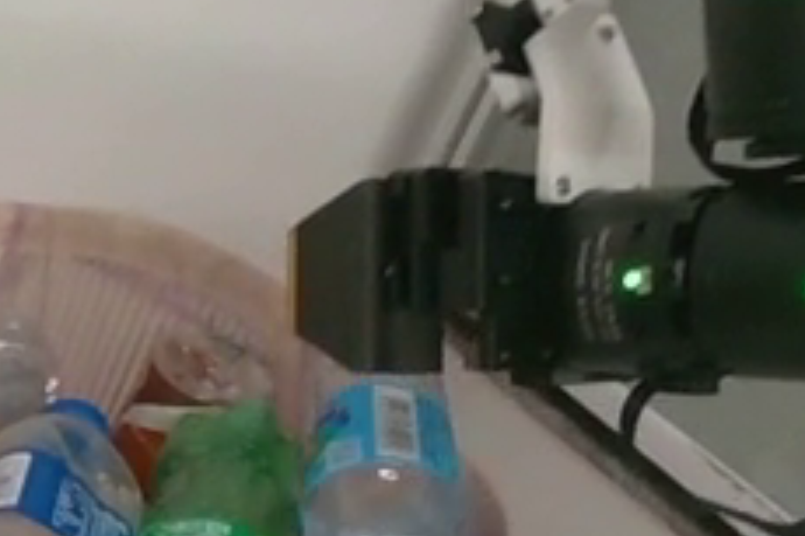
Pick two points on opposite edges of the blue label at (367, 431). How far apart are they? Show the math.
Physical size ≈ 4.3 cm
Edge pixels: (318, 433), (448, 430)
Size in the image = √((448 − 318)² + (433 − 430)²) = 130 px
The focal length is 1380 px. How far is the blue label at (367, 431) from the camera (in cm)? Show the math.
Depth = focal length × physical size / size in the image = 1380 × 4.3 / 130 = 45.6 cm
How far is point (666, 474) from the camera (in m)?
0.912
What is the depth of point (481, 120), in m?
0.916
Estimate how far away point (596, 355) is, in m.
0.407
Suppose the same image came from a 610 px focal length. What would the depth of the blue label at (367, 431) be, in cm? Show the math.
Depth = focal length × physical size / size in the image = 610 × 4.3 / 130 = 20.2 cm
